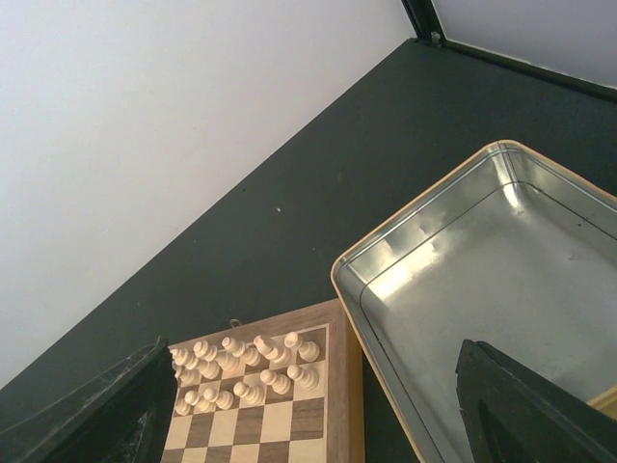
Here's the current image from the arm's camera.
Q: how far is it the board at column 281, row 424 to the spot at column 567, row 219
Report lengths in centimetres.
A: 27.5
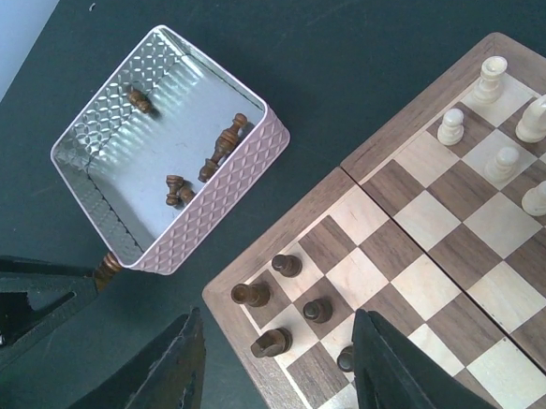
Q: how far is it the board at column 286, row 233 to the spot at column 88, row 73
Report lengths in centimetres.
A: 35.3
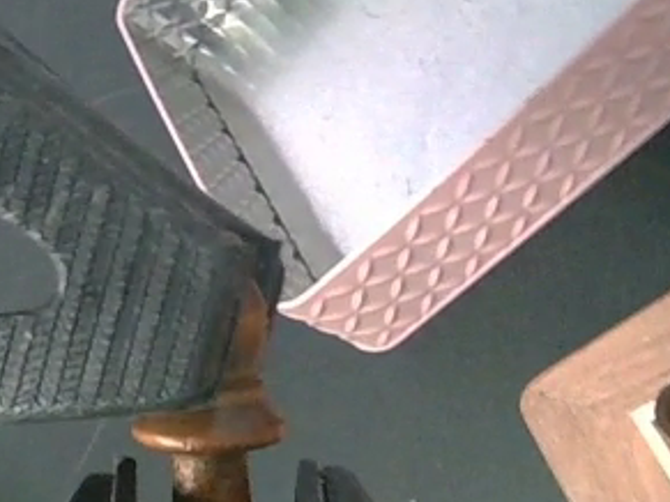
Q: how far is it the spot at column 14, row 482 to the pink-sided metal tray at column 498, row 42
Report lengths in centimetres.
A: 26.0
